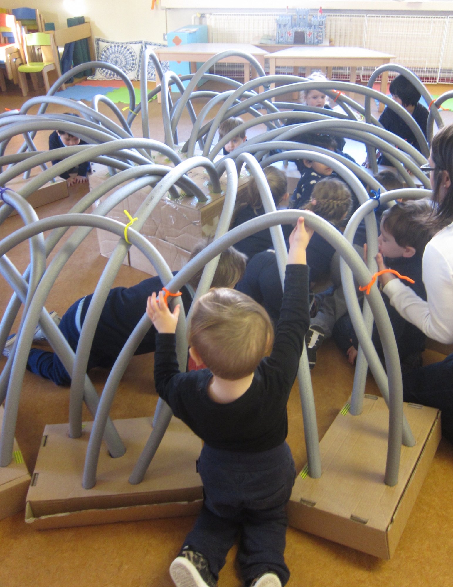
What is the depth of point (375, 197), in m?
1.316
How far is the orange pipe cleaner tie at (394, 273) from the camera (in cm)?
101.5
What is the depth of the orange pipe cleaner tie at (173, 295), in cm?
106.2
